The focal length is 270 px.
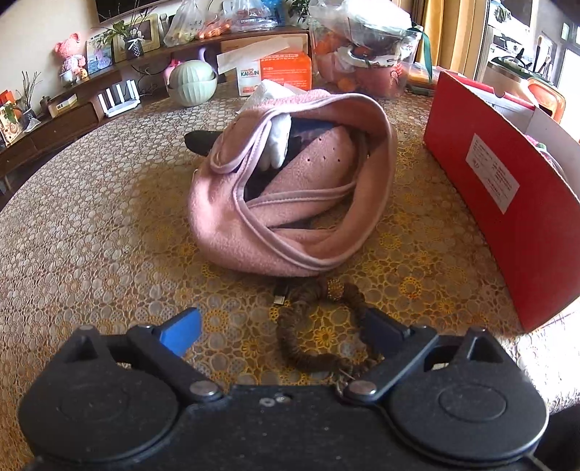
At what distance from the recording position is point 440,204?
0.238 meters

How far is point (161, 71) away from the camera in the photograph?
1331 mm

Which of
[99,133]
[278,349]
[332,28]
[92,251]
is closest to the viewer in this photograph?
[278,349]

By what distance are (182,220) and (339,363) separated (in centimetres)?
18.1

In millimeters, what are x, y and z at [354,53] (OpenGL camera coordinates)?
(119, 336, -369)

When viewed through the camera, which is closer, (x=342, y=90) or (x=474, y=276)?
(x=474, y=276)

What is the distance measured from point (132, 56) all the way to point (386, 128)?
67.05 inches

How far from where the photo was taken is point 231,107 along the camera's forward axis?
0.392 m

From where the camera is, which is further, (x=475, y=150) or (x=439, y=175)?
(x=439, y=175)

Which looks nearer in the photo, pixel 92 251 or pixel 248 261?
pixel 248 261

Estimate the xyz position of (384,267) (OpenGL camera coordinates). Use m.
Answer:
(0.075, -0.016, -0.196)

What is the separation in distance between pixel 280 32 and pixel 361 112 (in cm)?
140.0

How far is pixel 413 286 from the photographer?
0.603 ft

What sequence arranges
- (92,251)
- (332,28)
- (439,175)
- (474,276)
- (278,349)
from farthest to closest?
(332,28) > (439,175) > (92,251) > (474,276) > (278,349)

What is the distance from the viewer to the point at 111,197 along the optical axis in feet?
0.878

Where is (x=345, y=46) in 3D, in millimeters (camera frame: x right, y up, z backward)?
(103, 344, -362)

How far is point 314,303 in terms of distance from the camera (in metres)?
0.179

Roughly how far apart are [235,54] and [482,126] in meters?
0.413

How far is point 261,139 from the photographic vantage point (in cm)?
20.3

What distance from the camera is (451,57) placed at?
41.71 inches

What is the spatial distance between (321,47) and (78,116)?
158.7cm

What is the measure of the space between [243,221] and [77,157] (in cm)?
39.8

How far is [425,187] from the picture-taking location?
25.4cm
